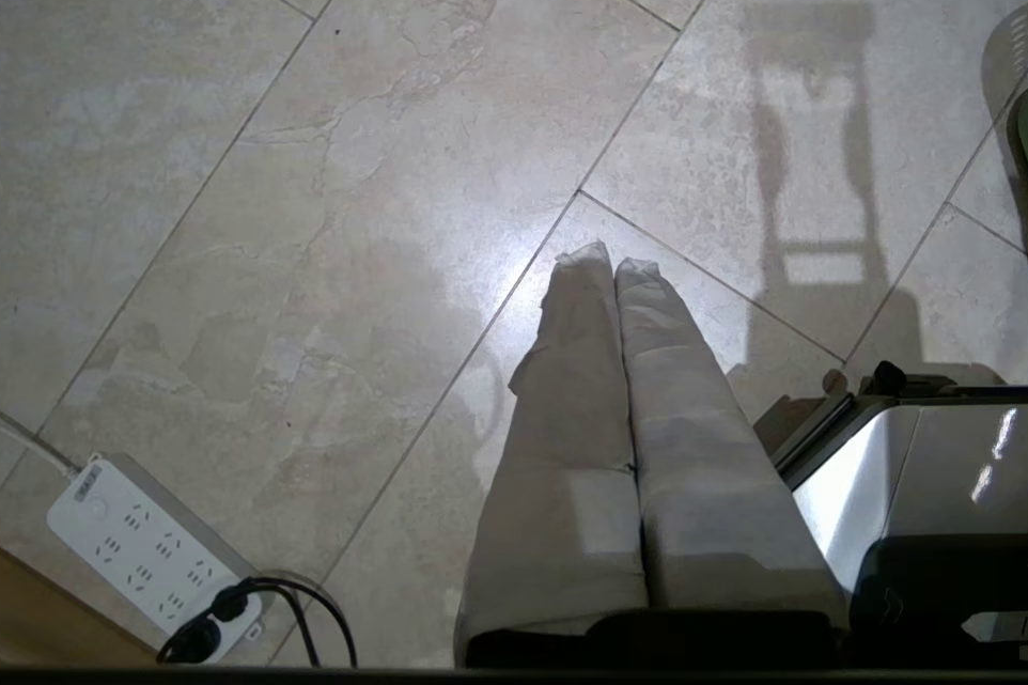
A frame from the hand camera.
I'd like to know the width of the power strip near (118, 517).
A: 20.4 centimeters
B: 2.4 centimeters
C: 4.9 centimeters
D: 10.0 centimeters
D
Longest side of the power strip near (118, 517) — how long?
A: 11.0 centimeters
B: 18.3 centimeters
B
